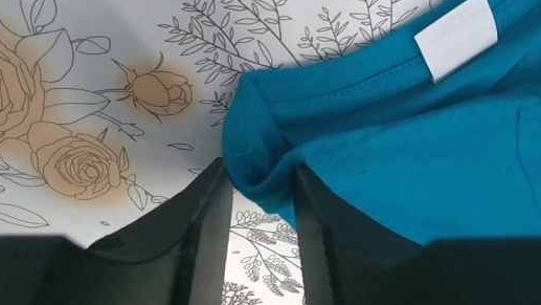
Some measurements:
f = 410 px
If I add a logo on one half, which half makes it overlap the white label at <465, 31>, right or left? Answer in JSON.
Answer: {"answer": "right"}
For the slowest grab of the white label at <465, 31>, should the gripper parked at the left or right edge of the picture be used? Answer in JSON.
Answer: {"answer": "left"}
